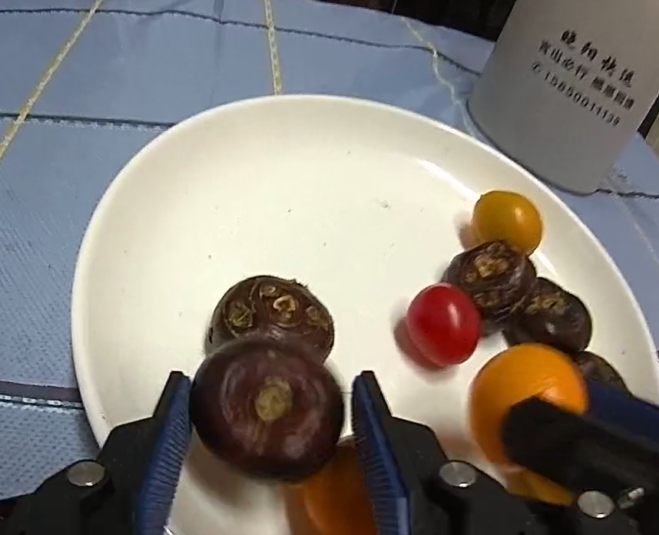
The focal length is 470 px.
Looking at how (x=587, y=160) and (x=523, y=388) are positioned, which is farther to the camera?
(x=587, y=160)

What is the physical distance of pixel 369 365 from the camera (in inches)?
7.11

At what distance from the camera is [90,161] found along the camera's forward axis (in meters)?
0.214

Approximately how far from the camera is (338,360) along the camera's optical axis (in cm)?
17.9

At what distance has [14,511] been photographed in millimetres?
64

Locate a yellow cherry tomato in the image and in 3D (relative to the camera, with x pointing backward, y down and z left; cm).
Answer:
(508, 222), at (-22.0, -2.2, -8.9)

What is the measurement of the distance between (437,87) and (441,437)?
0.310m

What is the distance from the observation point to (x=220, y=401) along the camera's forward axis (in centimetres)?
10.9

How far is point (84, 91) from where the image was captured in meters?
0.251

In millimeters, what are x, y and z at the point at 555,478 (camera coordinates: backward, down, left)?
(-100, 52, -58)

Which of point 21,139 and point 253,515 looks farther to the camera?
point 21,139

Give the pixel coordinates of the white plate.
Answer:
(278,163)

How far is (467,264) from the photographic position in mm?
204

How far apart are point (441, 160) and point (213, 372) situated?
0.650ft

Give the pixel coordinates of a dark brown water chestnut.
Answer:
(269,411)

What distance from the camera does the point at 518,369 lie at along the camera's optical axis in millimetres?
123

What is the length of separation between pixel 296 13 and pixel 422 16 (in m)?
0.711

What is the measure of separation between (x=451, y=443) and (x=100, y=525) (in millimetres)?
137

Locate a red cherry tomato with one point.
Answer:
[443, 325]

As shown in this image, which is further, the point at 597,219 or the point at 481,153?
the point at 597,219

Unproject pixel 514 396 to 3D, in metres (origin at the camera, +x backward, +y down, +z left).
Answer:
(-0.120, 0.035, -0.051)

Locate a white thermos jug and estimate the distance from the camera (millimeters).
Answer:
[608,18], 249 millimeters
